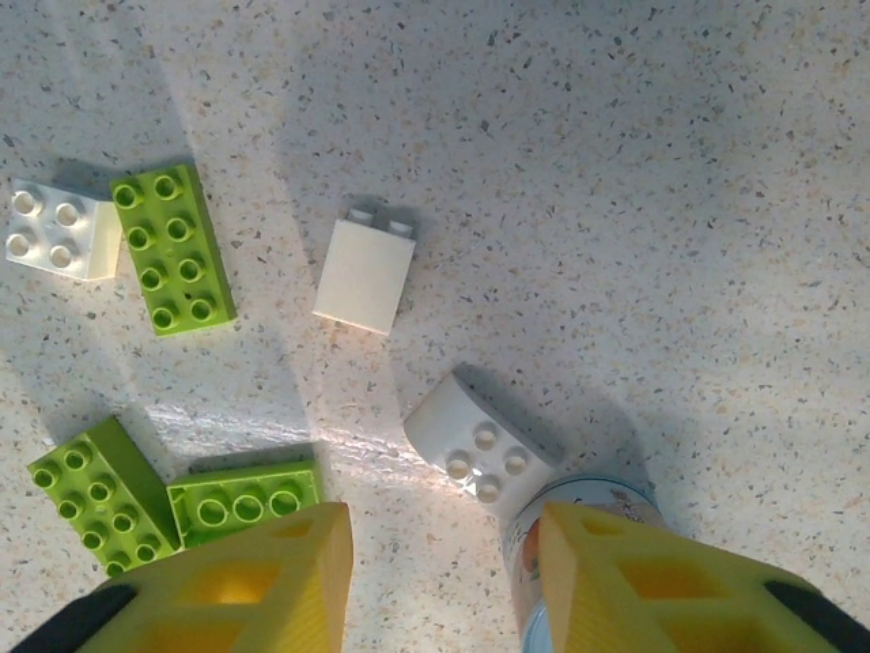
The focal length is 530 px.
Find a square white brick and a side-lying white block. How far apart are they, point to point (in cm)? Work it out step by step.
Square white brick: at (57, 231), depth ≈ 19.8 cm
Side-lying white block: at (364, 275), depth ≈ 20.3 cm
Gap across the image ≈ 11.6 cm
Depth gap = 20.3 - 19.8 = 0.5 cm
Straight-line distance = √(gap across the image² + depth gap²) = √(11.6² + 0.5²) = 11.6 cm
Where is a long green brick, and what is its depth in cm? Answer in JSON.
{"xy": [173, 249], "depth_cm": 20.8}
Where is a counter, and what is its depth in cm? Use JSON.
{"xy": [653, 204], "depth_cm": 21.2}
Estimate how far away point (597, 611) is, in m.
0.062
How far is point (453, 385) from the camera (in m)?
0.218
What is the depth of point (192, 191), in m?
0.204
